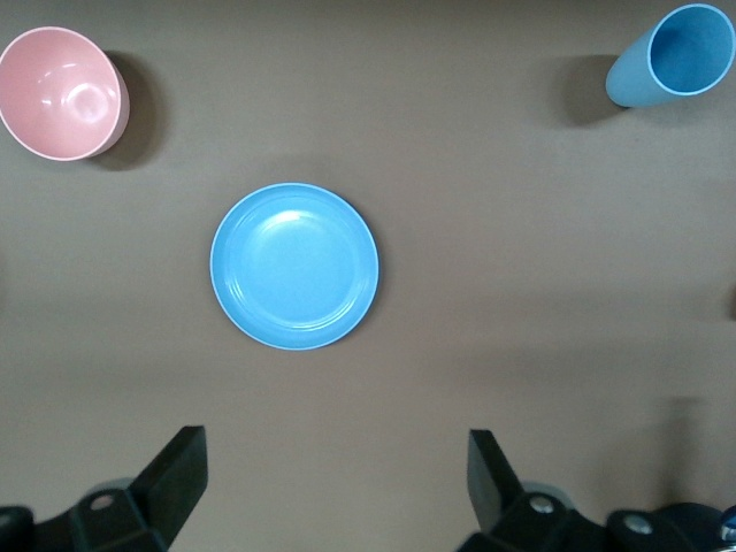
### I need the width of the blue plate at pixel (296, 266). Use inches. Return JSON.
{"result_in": 7.9}

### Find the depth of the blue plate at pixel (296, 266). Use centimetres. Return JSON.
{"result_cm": 53.7}

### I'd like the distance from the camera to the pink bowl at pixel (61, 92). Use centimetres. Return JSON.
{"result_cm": 50.2}

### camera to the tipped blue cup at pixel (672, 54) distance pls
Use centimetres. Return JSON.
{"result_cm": 46.7}

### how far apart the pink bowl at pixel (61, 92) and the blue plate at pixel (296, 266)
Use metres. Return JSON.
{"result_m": 0.330}

